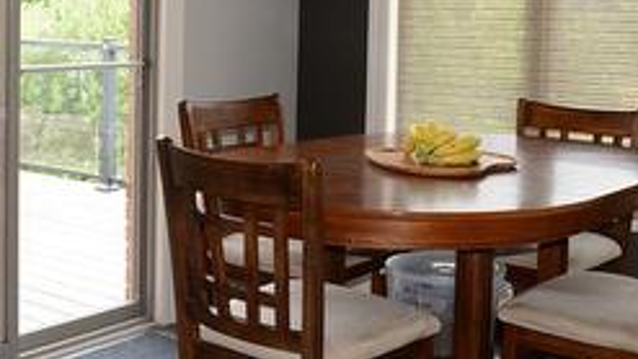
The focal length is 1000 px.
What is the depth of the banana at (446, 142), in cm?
266.2
